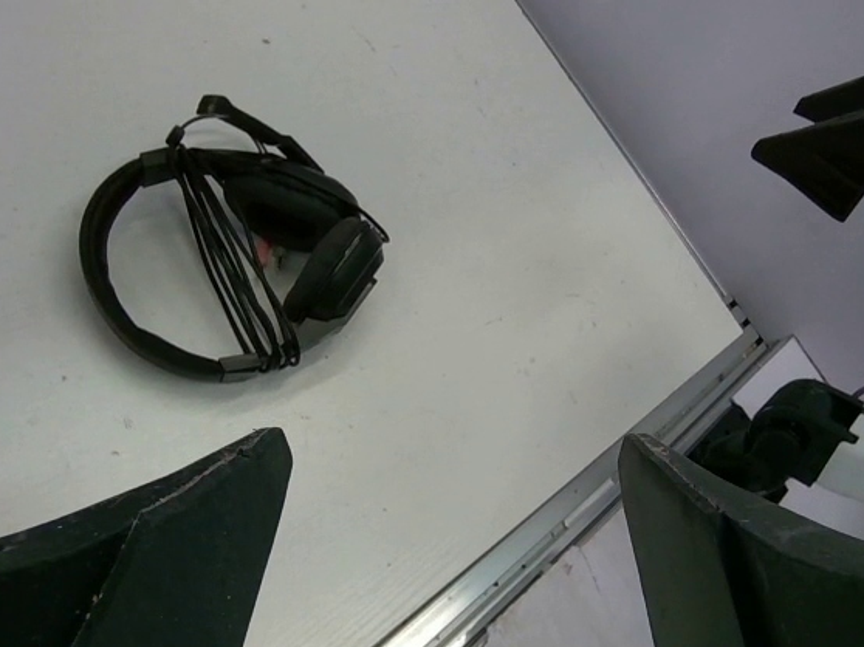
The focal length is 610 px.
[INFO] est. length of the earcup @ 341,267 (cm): 7.7
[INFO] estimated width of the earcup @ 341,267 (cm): 4.4
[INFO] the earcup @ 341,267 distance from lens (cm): 40.8
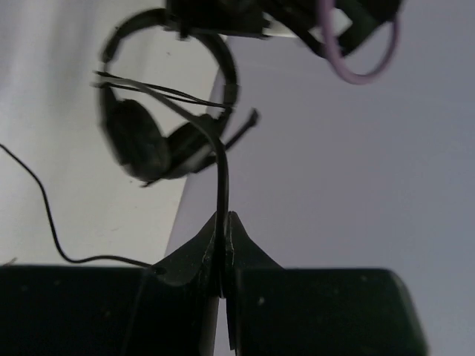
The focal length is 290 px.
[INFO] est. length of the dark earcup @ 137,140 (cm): 9.0
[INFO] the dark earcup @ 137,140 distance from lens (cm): 30.6
